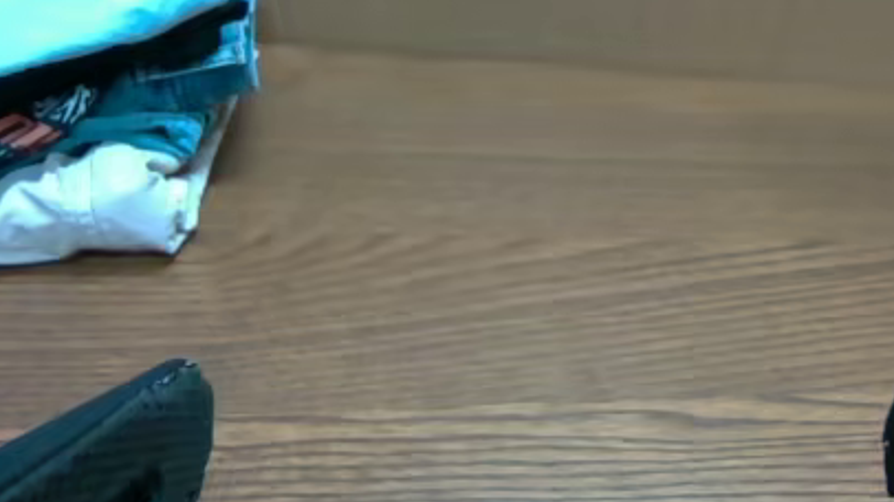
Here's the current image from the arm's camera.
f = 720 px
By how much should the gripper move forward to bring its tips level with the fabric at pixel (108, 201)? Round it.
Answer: 8 in.
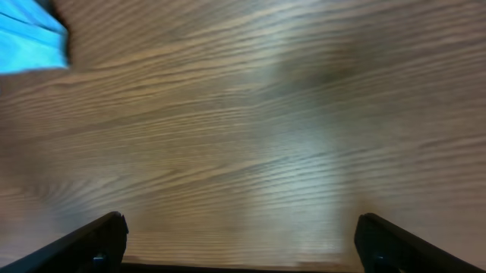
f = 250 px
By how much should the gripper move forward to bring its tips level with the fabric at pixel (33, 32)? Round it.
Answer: 9 in.
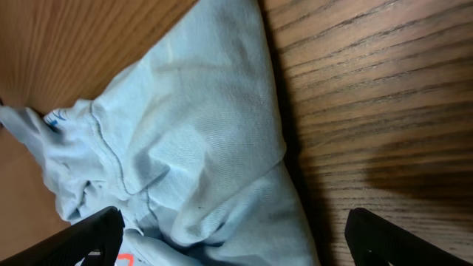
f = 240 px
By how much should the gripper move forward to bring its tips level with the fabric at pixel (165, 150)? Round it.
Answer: 2 in.
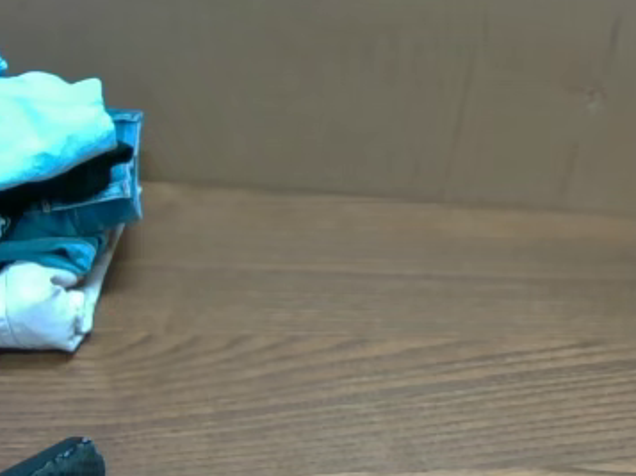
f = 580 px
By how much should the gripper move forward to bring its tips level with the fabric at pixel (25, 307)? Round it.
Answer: 8 in.
